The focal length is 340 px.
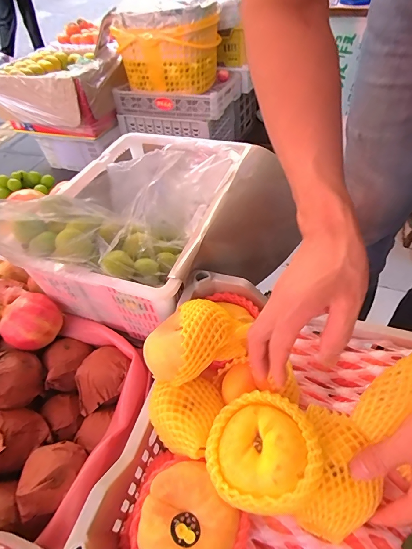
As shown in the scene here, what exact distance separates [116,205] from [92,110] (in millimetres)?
964

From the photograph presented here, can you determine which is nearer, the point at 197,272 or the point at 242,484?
the point at 242,484

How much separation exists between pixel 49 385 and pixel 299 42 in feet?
1.84

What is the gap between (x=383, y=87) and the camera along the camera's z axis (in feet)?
1.47

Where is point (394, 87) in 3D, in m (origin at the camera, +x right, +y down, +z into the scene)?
(0.247, -0.245, 0.440)

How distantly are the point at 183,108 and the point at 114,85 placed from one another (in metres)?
0.34

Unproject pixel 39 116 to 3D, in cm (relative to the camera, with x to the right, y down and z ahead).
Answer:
(-71.0, -67.5, 143.8)

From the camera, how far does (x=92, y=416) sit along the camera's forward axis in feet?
1.67

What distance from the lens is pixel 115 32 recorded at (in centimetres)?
125.7

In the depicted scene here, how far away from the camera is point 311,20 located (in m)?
0.31

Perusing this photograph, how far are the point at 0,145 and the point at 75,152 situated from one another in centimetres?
85.2

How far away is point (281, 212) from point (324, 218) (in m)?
0.34

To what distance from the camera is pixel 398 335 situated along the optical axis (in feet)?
1.44

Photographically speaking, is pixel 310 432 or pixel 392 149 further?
pixel 392 149

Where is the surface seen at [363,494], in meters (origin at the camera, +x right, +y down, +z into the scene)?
(0.144, 0.200, 0.306)

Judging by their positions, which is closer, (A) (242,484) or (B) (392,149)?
(A) (242,484)

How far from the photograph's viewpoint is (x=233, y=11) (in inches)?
50.79

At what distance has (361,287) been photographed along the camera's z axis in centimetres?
28.1

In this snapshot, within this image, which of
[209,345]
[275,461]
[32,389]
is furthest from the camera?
[32,389]

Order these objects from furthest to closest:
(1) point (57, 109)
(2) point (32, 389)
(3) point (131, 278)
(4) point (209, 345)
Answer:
(1) point (57, 109)
(2) point (32, 389)
(3) point (131, 278)
(4) point (209, 345)

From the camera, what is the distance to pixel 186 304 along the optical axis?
0.39m

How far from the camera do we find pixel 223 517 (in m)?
0.30

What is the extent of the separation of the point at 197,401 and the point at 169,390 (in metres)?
0.03
